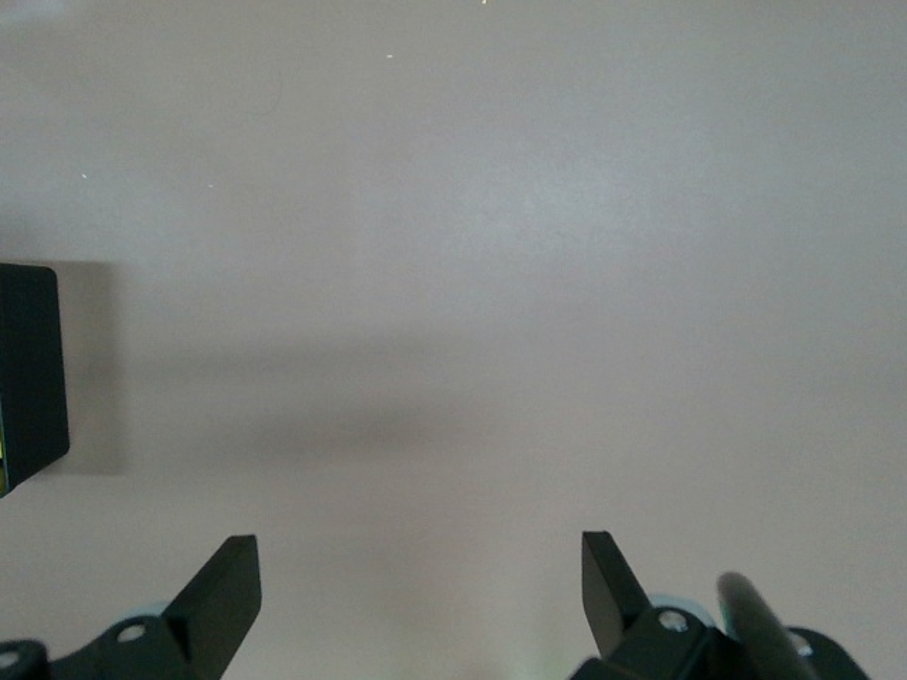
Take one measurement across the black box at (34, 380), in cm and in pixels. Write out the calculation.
Physical size: about 22.3 cm
Endpoints: (34, 267), (34, 473)
Apparent size = 473 - 267 = 206 px
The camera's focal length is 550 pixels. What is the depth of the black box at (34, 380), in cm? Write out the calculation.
Distance from the camera = focal length * physical size / apparent size = 550 * 22.3 / 206 = 59.5 cm
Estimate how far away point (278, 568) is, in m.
0.675
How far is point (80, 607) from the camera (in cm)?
68.7
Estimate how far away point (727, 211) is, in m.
0.604
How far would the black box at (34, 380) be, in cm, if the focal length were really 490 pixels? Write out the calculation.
Distance from the camera = focal length * physical size / apparent size = 490 * 22.3 / 206 = 53.0 cm
